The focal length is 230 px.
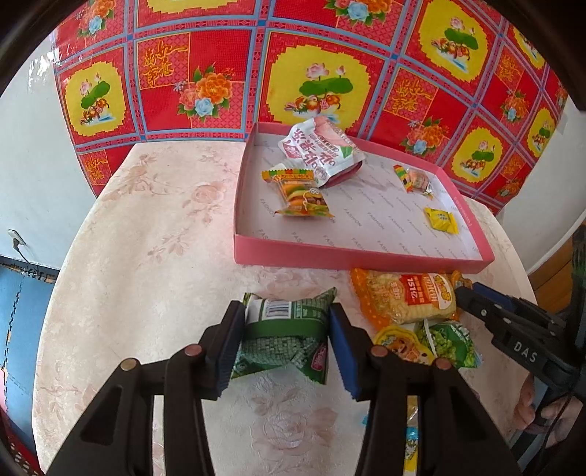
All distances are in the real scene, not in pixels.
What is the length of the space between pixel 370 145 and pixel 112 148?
363mm

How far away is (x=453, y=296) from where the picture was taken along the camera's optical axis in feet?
0.479

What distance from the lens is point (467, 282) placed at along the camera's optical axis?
16.5 centimetres

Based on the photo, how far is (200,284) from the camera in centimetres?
14.4

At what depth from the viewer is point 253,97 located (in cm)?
21.1

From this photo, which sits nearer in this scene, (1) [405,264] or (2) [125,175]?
(1) [405,264]

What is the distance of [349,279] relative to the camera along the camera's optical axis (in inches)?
6.51

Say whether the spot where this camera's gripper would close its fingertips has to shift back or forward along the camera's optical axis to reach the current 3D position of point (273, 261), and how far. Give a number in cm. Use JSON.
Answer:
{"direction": "forward", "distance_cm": 2.4}

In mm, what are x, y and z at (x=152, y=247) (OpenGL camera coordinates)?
(-101, 2, -152)

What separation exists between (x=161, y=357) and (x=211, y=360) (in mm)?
66

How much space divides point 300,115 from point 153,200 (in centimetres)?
19.0

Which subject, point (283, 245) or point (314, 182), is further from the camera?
point (314, 182)

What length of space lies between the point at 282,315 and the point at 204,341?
3.9 centimetres

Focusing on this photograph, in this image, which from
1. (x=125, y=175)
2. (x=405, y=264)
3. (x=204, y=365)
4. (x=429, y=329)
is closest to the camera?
(x=204, y=365)

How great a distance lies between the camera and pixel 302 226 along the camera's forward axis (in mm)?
186

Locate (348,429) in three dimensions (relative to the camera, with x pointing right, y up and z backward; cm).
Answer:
(4.0, -11.2, -10.2)

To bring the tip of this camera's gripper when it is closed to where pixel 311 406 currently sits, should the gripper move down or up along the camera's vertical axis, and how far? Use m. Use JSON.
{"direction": "down", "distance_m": 0.060}

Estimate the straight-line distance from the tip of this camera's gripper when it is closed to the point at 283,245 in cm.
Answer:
3.8

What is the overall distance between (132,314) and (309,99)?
0.888 feet

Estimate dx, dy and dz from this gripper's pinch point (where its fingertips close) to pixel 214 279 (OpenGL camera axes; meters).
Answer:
(-0.047, 0.014, -0.017)

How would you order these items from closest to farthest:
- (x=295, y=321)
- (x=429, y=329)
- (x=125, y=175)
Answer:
(x=295, y=321), (x=429, y=329), (x=125, y=175)

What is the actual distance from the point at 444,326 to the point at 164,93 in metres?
0.360

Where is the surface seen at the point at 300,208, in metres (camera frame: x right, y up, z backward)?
(0.013, 0.032, -0.172)

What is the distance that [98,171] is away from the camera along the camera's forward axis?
0.253 m

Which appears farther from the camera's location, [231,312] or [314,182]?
[314,182]

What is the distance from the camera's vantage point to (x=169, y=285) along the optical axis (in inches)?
5.46

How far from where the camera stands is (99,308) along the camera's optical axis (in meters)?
0.114
